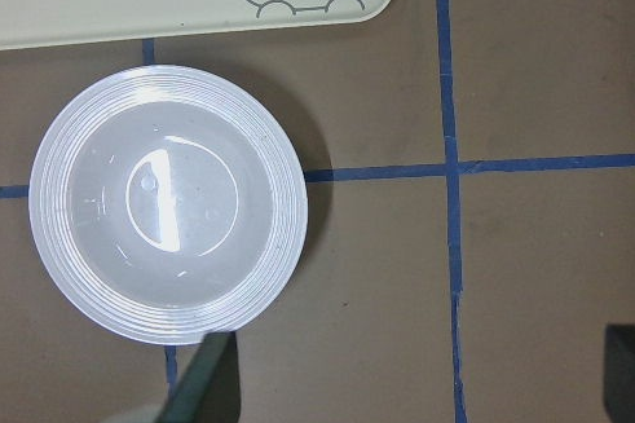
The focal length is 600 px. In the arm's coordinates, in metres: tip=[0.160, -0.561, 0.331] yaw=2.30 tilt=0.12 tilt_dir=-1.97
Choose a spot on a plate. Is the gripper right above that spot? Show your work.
Plate: pixel (167, 202)
Spot straight below the gripper: (410, 193)
Gap right in the picture: about -0.203 m
Gap up in the picture: about -0.004 m
Picture right, in the arm's axes = (cos(yaw), sin(yaw)) = (cos(2.30), sin(2.30)) = (-0.666, 0.746)
Picture up, in the arm's axes = (-sin(yaw), cos(yaw)) = (-0.746, -0.666)
Move = gap right * picture right + gap up * picture up = -0.203 * (-0.666, 0.746) + (-0.004) * (-0.746, -0.666) = (0.138, -0.149) m
Goal = tip + move = (0.160, -0.561) + (0.138, -0.149) = (0.298, -0.710) m
Length of the move = sqrt(0.138^2 + (-0.149)^2) = 0.203 m
Lined up (within 0.02 m)? 0.203 >= 0.02, so no
